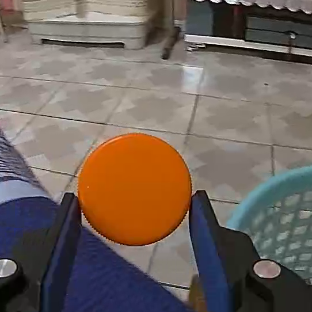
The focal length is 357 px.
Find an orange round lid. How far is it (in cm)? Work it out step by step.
Position in the image: (135, 190)
Edges: (113, 137), (157, 242)
Size in pixels = sqrt((157 - 113)^2 + (242 - 137)^2) = 114 px
True size ≈ 3.7 cm
Distance = focal length * true size / size in pixels = 357 * 3.7 / 114 = 11.6 cm
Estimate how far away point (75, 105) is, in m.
1.46
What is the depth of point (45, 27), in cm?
201.2
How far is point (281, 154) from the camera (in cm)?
112.6
